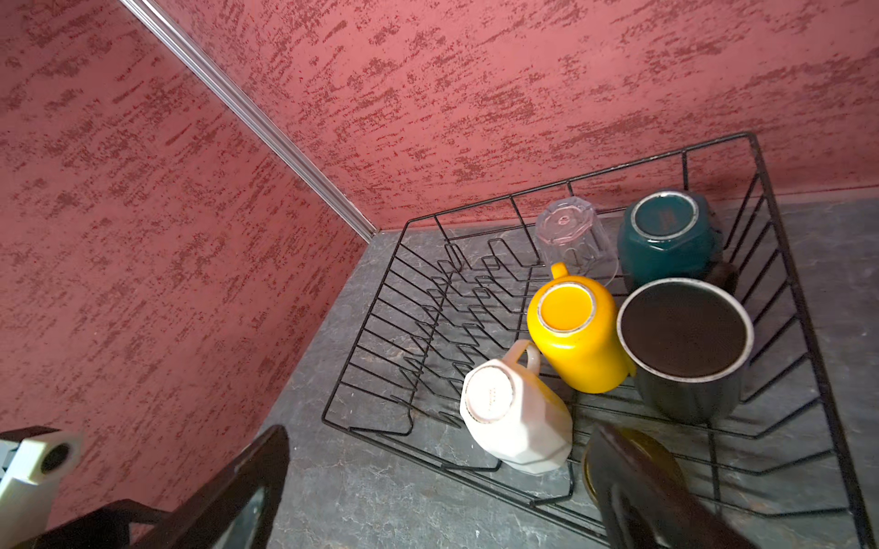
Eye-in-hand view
If the next step is grabbing the yellow mug located at x=572, y=309, which way, left or right in the camera image, should the gripper head?
Answer: Right.
Which way does the dark mug located at x=685, y=328 travel if it's shoved inward, toward the photo's middle, right or left?
Answer: Left.
If the wrist camera were aimed at the white mug located at x=517, y=416, which way should it pan to aim at the dark mug located at x=685, y=328, left or right?
Answer: Right.
If paint floods the photo upward from the bottom, does the white mug located at x=517, y=416 stay clear of it longer than the dark mug located at x=685, y=328?
Answer: No.
